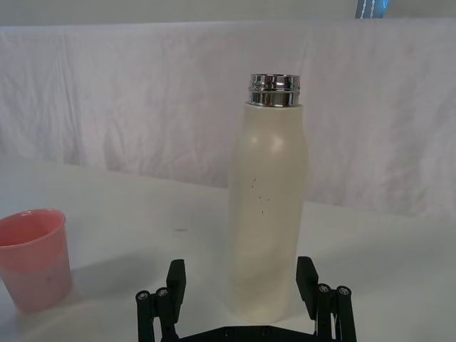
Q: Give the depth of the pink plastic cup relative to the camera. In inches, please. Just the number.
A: 10.2
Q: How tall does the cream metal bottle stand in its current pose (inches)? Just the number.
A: 8.6
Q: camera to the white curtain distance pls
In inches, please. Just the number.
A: 18.8
